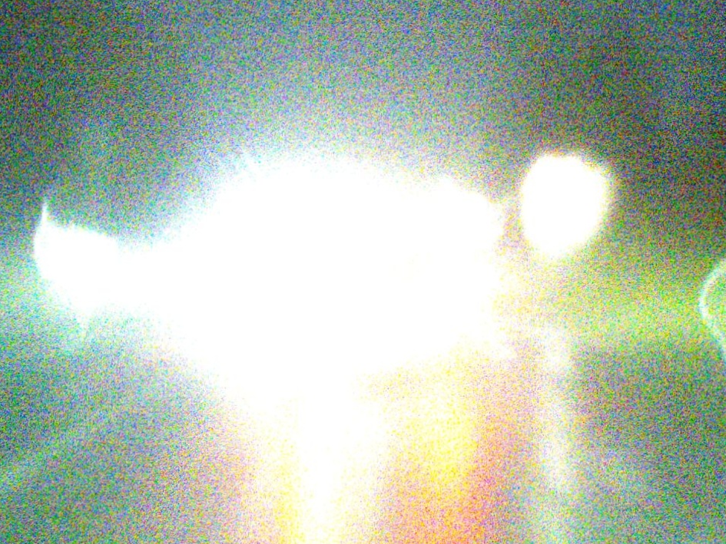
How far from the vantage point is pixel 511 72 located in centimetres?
5436

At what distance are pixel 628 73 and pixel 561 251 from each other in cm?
389

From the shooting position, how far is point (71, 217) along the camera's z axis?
54.9 m

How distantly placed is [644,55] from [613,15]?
3.41 ft

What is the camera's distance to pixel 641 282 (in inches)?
2138

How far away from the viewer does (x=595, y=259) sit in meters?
54.4

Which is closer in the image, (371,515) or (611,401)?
(371,515)

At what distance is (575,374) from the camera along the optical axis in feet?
179

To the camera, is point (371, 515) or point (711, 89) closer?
point (371, 515)

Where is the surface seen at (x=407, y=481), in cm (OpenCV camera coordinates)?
(41, 192, 2425)

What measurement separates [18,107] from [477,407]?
3175 centimetres

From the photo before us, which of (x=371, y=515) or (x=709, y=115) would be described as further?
(x=709, y=115)

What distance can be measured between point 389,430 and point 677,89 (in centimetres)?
3076

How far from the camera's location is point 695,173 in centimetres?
5436

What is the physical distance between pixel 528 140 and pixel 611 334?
4.33 metres

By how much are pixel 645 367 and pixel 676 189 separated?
3697 millimetres

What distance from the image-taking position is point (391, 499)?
24133 millimetres

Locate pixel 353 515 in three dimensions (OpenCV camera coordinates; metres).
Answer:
(-0.08, 2.23, 24.23)

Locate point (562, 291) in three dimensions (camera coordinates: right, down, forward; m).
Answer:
(4.13, 0.42, 54.40)

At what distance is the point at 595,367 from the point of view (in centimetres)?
5433

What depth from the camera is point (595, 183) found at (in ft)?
178
